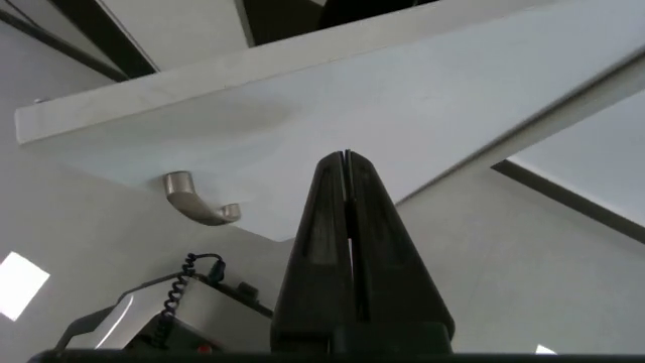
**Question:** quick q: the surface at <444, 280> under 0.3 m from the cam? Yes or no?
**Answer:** No

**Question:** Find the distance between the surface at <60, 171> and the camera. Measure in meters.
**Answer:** Approx. 0.892 m

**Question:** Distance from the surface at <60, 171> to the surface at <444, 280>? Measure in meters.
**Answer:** Approx. 1.045 m

